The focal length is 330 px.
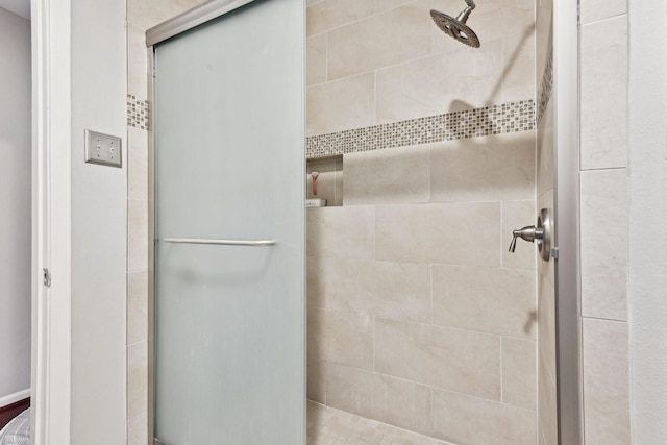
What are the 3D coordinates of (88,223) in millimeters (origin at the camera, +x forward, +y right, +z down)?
(1052, -780, 3)

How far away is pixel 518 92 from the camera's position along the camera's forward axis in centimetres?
125

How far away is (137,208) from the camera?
3.94 feet

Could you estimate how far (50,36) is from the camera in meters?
0.97

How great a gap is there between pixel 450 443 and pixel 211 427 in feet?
3.13

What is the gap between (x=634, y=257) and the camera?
538 millimetres

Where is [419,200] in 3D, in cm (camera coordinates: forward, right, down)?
(145, 38, -10)

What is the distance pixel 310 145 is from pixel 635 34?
1.38m

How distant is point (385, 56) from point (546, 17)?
2.49 feet

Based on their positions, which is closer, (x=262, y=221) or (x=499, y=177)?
(x=262, y=221)

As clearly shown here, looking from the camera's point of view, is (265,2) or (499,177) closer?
(265,2)

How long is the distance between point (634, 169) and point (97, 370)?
148cm

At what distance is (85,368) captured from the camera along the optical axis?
105 centimetres

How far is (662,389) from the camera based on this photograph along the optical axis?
512 mm

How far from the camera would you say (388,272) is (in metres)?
1.50

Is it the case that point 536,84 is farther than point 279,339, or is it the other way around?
point 536,84

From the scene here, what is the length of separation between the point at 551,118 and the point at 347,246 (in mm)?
1042

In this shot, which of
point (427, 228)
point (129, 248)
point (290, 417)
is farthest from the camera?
point (427, 228)

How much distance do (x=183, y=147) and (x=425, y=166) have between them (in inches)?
38.1

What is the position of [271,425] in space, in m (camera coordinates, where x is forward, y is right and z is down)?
(1.02, -0.19, 0.62)

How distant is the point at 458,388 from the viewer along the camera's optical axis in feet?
4.43

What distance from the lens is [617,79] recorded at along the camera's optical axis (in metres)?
0.55

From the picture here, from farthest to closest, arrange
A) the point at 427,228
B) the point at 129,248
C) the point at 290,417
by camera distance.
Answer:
the point at 427,228 > the point at 129,248 > the point at 290,417
